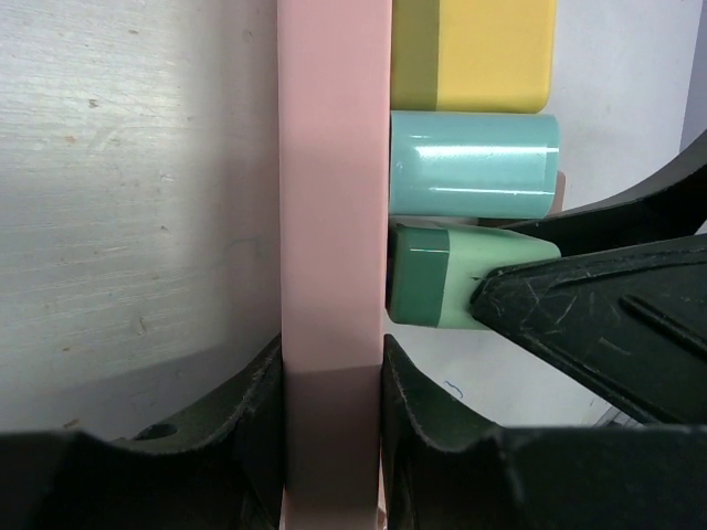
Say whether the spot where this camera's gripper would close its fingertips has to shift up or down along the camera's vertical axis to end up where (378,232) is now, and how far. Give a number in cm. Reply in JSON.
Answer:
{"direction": "up", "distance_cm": 3.3}

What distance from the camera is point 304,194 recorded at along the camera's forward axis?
0.338ft

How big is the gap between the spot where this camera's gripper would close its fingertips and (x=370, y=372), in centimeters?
3.8

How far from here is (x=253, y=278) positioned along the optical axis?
13.8cm

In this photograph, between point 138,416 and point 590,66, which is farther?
point 590,66

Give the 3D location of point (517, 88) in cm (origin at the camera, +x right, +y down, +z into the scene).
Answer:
(4.1, -4.8, 11.3)

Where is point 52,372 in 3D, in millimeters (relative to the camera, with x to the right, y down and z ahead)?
(-76, 26, 104)

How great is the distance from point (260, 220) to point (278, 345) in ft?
0.130

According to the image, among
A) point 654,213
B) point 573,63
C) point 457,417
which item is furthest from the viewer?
point 573,63

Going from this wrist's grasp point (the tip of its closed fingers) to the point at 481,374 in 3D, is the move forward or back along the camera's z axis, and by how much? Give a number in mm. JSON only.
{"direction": "forward", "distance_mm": 102}

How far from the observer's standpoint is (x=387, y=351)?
4.79 inches

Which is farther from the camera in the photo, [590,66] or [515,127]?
[590,66]

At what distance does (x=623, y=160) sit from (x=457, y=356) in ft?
0.845

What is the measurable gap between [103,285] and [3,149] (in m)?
0.036

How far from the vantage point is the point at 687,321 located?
105 mm

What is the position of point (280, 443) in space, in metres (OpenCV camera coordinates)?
(-0.023, 0.049, 0.120)

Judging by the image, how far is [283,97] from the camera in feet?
0.328

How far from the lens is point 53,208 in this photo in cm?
9.9

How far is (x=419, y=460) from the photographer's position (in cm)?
6.3

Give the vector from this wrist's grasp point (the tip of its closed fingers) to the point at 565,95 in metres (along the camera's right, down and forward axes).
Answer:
(0.136, -0.133, 0.119)

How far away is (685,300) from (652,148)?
394mm

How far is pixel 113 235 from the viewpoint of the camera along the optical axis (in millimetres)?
109

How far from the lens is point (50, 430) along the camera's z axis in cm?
10.6

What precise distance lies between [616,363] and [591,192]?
0.255 m

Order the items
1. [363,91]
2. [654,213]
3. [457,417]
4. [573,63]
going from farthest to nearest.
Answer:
[573,63], [654,213], [363,91], [457,417]

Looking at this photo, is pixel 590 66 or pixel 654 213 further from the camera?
pixel 590 66
